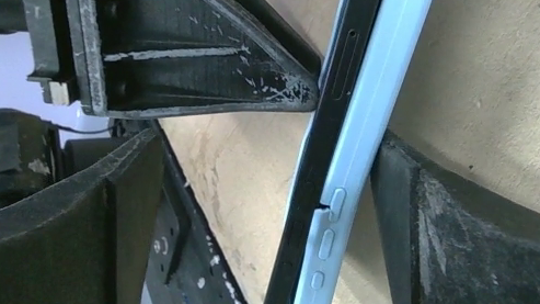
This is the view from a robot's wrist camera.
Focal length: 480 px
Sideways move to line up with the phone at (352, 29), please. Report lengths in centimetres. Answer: right by 2
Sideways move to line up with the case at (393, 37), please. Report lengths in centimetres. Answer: right by 3
